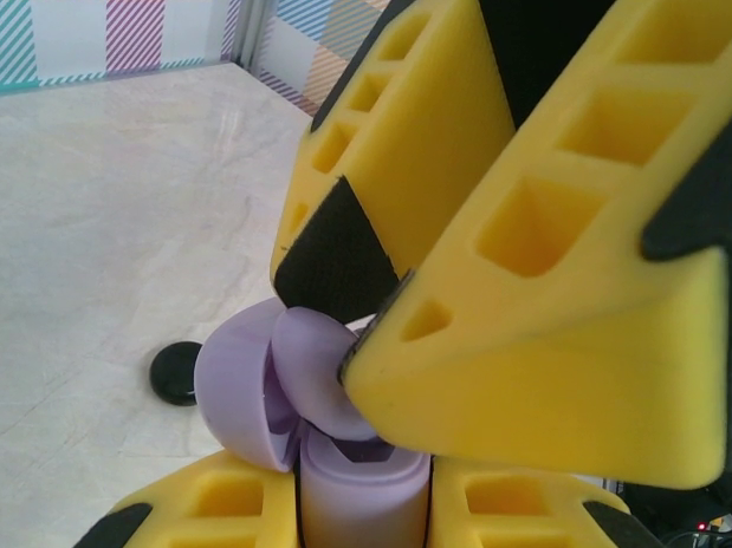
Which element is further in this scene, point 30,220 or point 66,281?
point 30,220

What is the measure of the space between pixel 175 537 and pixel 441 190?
6.6cm

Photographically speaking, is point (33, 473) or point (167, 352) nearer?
point (33, 473)

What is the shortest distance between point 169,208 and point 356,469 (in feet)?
1.470

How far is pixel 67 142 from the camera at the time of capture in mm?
465

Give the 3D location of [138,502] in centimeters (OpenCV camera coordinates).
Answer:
(-3.0, 3.0, 6.0)

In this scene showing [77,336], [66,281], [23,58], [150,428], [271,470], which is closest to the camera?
[271,470]

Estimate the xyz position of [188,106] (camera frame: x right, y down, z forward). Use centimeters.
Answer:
(-23.0, -21.7, 59.9)

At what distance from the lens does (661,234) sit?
3.5 cm

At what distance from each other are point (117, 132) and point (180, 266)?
206 mm

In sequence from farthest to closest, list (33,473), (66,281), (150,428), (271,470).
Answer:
(66,281), (150,428), (33,473), (271,470)

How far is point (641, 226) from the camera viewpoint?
0.121ft

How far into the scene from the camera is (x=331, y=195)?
2.91 inches

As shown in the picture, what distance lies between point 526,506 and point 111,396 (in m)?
0.319

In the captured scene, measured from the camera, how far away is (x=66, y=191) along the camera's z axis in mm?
419

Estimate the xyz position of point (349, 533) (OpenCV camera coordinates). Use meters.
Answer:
(-0.002, 0.036, 0.063)

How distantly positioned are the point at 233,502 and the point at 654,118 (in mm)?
71

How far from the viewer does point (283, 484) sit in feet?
0.211

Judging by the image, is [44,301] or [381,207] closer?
[381,207]

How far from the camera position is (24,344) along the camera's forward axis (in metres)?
0.312

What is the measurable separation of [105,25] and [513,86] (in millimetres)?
645

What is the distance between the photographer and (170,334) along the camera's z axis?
361 mm

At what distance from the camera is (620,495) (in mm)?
429
